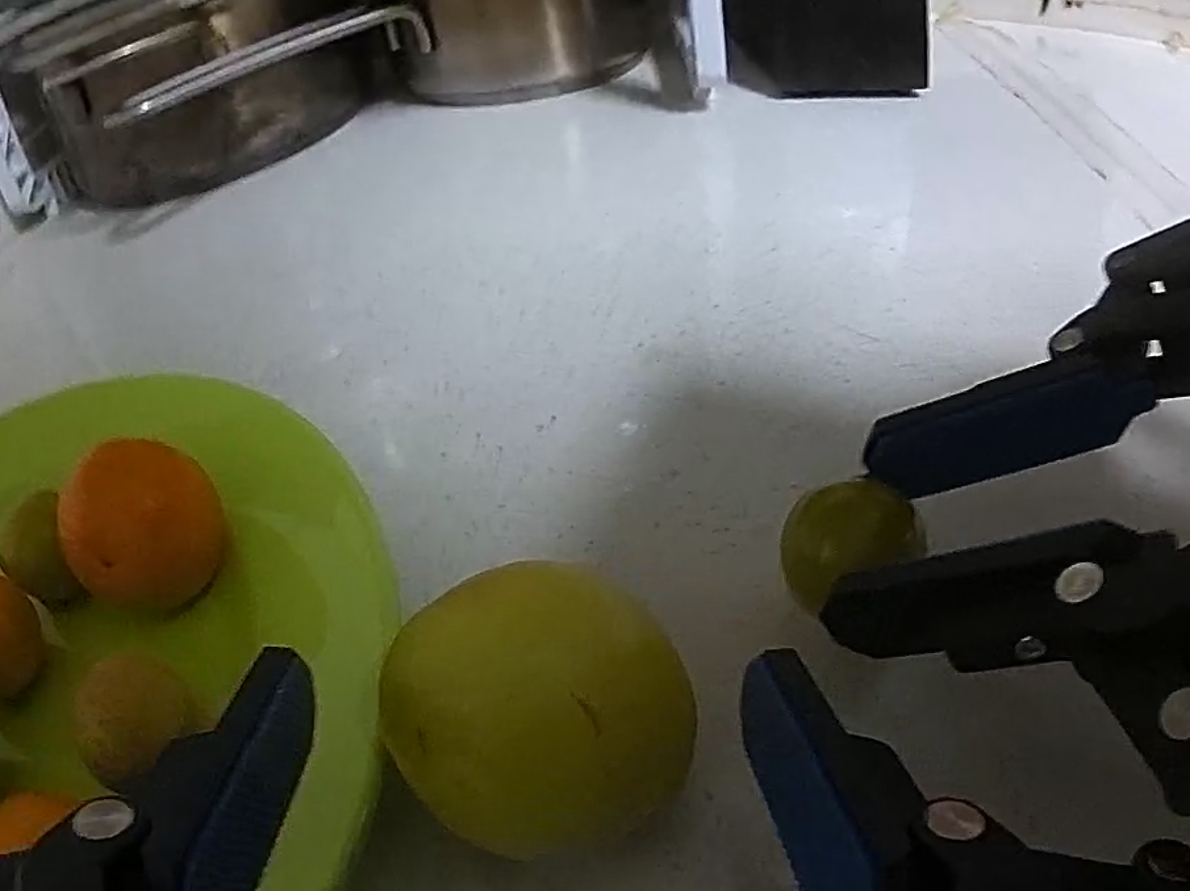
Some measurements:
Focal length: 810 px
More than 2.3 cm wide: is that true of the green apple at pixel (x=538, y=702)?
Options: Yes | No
Yes

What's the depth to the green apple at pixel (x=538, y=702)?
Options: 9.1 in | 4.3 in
4.3 in

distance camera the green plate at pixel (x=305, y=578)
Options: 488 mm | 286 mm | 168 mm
168 mm

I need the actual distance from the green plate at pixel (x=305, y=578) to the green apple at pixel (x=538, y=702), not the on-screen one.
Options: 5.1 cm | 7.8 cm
7.8 cm

